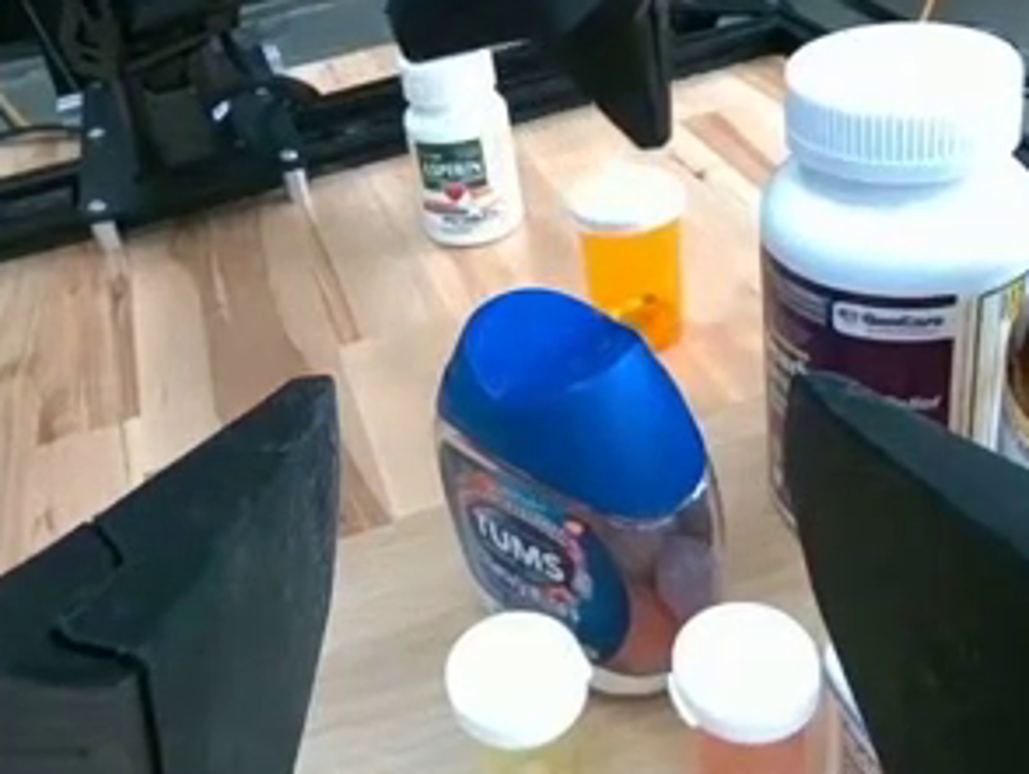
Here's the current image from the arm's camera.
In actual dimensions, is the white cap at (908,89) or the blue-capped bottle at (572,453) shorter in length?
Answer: the white cap
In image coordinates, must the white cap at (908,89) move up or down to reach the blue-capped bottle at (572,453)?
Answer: down
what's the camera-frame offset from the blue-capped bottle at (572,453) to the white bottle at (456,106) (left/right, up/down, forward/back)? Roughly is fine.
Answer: 3 centimetres to the left, then 10 centimetres up, then 28 centimetres forward
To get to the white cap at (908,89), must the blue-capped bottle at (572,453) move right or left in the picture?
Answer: right
